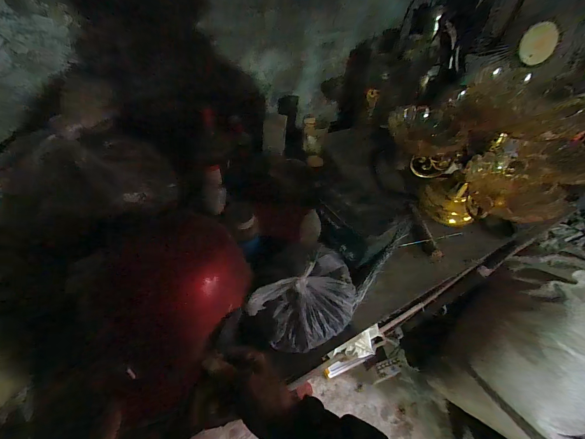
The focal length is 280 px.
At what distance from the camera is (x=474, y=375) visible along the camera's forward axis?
3.388ft

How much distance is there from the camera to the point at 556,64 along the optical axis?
0.681m

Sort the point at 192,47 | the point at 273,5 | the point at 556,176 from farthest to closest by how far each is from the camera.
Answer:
the point at 273,5
the point at 192,47
the point at 556,176

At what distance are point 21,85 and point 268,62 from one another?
47.9 centimetres

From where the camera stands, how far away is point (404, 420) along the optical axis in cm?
118.2

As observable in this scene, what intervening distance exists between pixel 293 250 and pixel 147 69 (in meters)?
0.443

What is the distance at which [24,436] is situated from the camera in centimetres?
38.0

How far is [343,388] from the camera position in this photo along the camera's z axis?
1.224 meters

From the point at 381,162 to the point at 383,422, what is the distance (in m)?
1.090

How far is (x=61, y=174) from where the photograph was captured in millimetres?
454

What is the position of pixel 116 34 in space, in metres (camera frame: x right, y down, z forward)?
(-0.312, -0.327, 0.504)

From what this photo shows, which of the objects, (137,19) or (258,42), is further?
(258,42)

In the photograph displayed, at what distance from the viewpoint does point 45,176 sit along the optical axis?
442 millimetres

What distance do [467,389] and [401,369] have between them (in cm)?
24.1

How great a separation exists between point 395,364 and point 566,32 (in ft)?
3.918

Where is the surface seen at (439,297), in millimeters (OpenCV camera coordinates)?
(534, 285, 1031)

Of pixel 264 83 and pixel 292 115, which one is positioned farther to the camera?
pixel 292 115

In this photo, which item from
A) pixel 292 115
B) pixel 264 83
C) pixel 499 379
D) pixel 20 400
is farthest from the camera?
pixel 499 379

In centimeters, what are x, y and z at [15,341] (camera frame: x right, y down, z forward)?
(-38.9, 17.1, 39.9)

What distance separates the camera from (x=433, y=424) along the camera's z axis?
3.809ft

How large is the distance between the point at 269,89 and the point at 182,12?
250mm

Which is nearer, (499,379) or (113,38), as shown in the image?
(113,38)

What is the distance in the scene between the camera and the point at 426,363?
1236 millimetres
